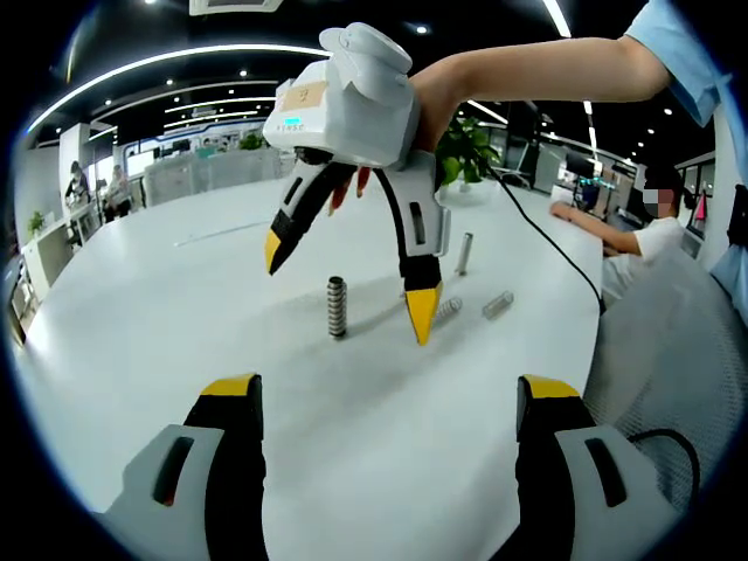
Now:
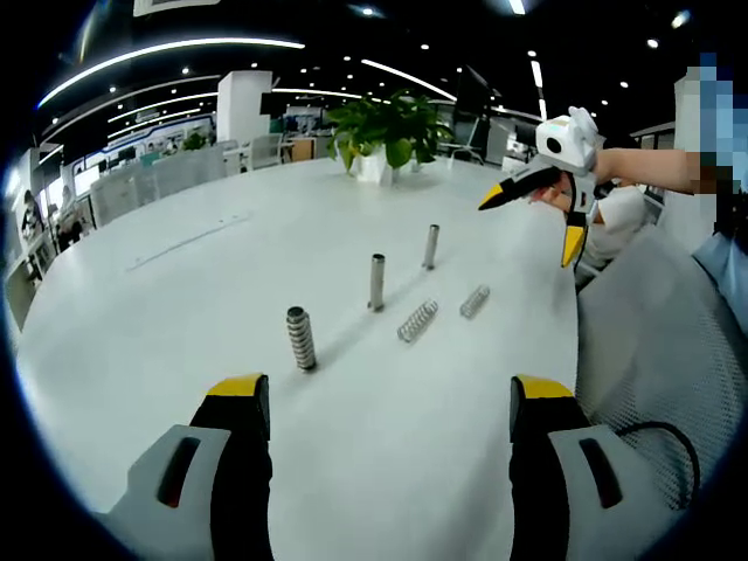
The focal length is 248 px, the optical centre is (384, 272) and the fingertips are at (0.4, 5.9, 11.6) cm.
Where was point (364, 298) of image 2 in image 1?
[397, 290]
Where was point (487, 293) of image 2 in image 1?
[511, 300]
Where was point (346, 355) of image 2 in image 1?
[373, 331]
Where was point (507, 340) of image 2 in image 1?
[524, 342]
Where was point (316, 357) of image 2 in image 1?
[346, 327]
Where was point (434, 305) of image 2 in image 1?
[459, 302]
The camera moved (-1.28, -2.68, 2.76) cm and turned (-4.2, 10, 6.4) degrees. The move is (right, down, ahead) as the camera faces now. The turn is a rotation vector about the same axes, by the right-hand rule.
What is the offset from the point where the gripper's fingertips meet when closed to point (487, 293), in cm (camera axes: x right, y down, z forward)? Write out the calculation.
Match in image 1: (511, 300)
Lens distortion: too large to triangulate
Depth ≈ 26.5 cm
Right of the camera ≈ 11.8 cm
Down from the camera ≈ 2.4 cm
From the fingertips = (right, down, depth) − fingertips = (11.8, 2.4, 26.5) − (0.4, 5.9, 11.6) = (11.4, -3.5, 14.9) cm
Between the fingers? no
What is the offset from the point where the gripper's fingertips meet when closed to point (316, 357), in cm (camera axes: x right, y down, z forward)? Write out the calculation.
Match in image 1: (346, 327)
Lens distortion: too large to triangulate
Depth ≈ 18.7 cm
Right of the camera ≈ -5.5 cm
Down from the camera ≈ 6.8 cm
From the fingertips = (right, down, depth) − fingertips = (-5.5, 6.8, 18.7) − (0.4, 5.9, 11.6) = (-5.9, 0.9, 7.1) cm
Between the fingers? no
